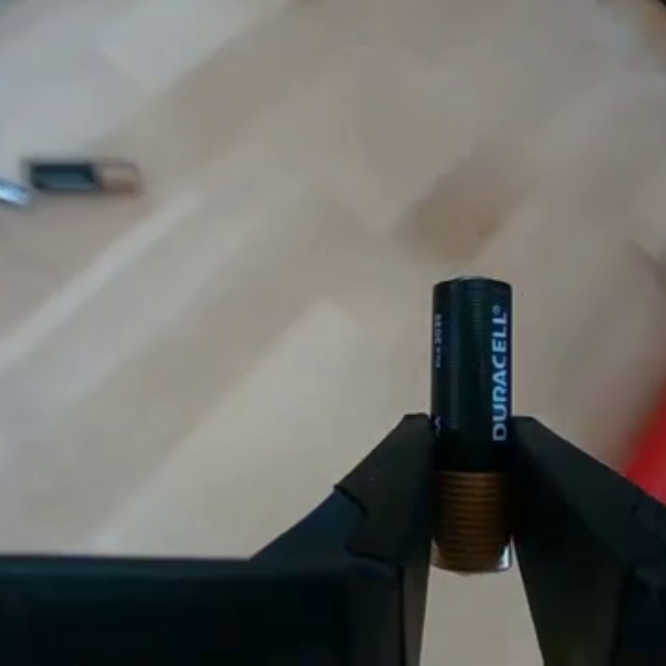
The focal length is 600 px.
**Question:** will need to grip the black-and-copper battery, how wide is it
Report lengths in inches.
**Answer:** Approximately 0.5 inches.

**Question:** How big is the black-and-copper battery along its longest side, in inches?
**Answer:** 1.9 inches or so.

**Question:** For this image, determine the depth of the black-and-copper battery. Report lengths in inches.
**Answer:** I'd estimate 3.9 inches.

